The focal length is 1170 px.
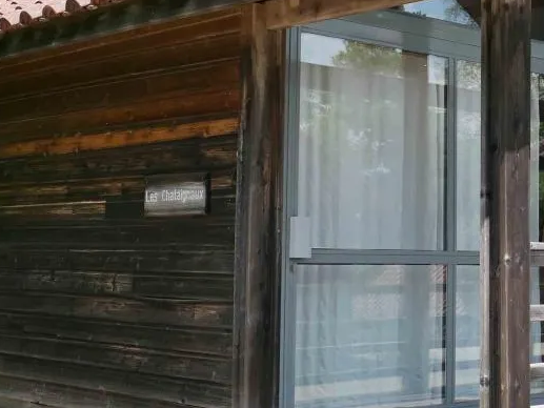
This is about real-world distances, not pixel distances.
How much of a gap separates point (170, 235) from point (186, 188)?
35 centimetres

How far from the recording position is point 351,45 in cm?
666

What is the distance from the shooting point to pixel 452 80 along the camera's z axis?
7.12 m

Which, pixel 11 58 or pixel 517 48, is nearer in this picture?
pixel 517 48

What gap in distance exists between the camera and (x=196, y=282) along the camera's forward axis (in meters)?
6.58

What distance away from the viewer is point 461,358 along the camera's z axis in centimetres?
715

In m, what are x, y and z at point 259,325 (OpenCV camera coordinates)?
(-0.06, 0.62, 6.08)

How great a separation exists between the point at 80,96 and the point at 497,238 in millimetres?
3797

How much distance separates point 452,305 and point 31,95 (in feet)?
10.6

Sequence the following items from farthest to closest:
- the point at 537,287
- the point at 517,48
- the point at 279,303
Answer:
the point at 537,287, the point at 279,303, the point at 517,48

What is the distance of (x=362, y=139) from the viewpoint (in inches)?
266

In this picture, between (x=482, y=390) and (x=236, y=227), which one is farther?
(x=236, y=227)

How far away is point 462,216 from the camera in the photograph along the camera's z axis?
716cm

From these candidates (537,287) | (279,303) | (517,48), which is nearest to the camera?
(517,48)

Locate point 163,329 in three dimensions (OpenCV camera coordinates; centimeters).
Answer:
(-60, 71, 682)

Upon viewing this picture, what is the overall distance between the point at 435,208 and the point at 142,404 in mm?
2058

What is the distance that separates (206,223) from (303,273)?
595 mm

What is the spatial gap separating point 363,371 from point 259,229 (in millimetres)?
1165

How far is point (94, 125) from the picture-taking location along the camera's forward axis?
7.54 meters

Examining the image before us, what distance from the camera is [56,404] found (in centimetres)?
782

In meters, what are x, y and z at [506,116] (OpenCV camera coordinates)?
(0.93, -0.35, 4.61)

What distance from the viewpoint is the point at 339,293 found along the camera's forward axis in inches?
260

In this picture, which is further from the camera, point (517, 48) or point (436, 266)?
point (436, 266)
